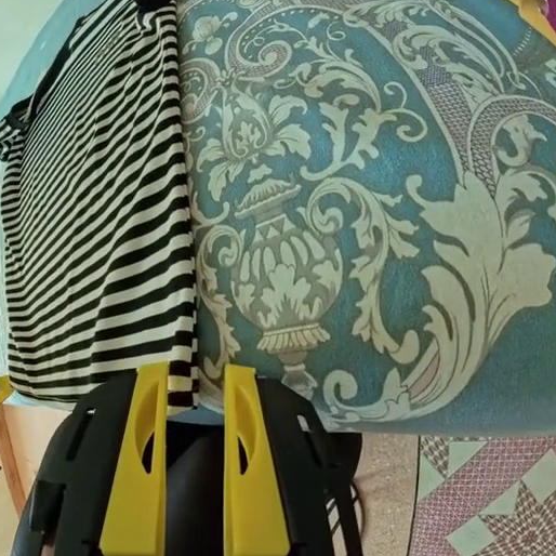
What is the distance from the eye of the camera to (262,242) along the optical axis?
0.20 m

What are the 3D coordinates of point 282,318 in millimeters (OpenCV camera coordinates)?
(3, 24, 188)

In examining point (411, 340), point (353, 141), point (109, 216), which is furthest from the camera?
point (109, 216)

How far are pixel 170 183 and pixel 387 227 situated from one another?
6.72 inches

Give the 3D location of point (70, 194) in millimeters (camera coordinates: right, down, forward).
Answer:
(-265, -134, 353)

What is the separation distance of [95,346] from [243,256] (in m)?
0.18

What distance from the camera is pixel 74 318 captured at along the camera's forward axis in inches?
12.37

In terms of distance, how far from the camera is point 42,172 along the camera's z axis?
1.381 ft

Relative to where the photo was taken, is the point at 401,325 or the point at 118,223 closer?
the point at 401,325

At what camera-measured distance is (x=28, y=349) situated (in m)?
0.39

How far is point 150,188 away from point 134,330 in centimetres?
12.8

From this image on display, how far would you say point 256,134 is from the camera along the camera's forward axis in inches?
8.62

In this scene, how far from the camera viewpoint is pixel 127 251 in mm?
260

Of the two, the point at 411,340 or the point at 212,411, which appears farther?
the point at 212,411

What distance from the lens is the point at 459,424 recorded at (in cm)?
15.0

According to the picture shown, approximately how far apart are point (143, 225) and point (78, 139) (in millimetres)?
244

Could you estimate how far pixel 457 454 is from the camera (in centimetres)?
56.8

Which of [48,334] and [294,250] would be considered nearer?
[294,250]

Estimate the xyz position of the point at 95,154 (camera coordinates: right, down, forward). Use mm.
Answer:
(-206, -168, 326)

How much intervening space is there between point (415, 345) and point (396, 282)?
3.3 centimetres

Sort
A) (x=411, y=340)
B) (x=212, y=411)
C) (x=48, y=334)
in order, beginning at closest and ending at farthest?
(x=411, y=340)
(x=212, y=411)
(x=48, y=334)

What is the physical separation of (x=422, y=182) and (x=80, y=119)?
0.44 m

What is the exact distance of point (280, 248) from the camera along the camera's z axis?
197 millimetres
